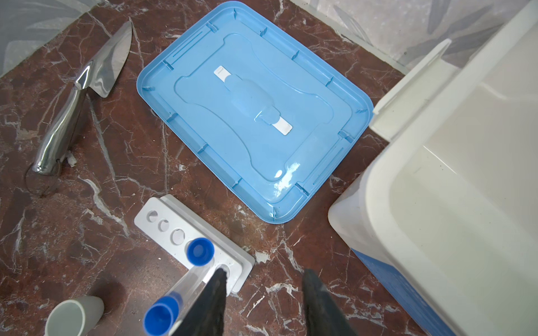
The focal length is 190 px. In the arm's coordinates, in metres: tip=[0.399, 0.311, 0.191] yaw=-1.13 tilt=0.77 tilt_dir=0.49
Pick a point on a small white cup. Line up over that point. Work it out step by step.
Small white cup: at (75, 315)
Where the gripper would land: (265, 248)
Error right in the picture ≈ -0.228 m
Error up in the picture ≈ -0.069 m
Picture right, in the arm's axes = (cos(yaw), sin(yaw)) = (cos(-1.13), sin(-1.13)) = (0.427, -0.904)
Picture up, in the arm's axes = (-sin(yaw), cos(yaw)) = (0.904, 0.427)
Move = error right × picture right + error up × picture up = -0.228 × (0.427, -0.904) + (-0.069) × (0.904, 0.427) = (-0.160, 0.177) m
Goal = tip + move = (0.399, 0.311) + (-0.160, 0.177) = (0.239, 0.488) m
Distance to move = √((-0.160)² + 0.177²) = 0.239 m
Lined up before the move (within 0.02 m)? 0.239 ≥ 0.02, so no
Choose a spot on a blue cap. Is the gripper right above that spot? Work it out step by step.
Blue cap: at (200, 250)
Where the gripper would land: (265, 248)
Error right in the picture ≈ -0.038 m
Error up in the picture ≈ 0.010 m
Picture right, in the arm's axes = (cos(yaw), sin(yaw)) = (cos(-1.13), sin(-1.13)) = (0.427, -0.904)
Picture up, in the arm's axes = (-sin(yaw), cos(yaw)) = (0.904, 0.427)
Move = error right × picture right + error up × picture up = -0.038 × (0.427, -0.904) + 0.010 × (0.904, 0.427) = (-0.007, 0.039) m
Goal = tip + move = (0.399, 0.311) + (-0.007, 0.039) = (0.392, 0.350) m
Distance to move = √((-0.007)² + 0.039²) = 0.040 m
Lined up (within 0.02 m)? 0.040 ≥ 0.02, so no
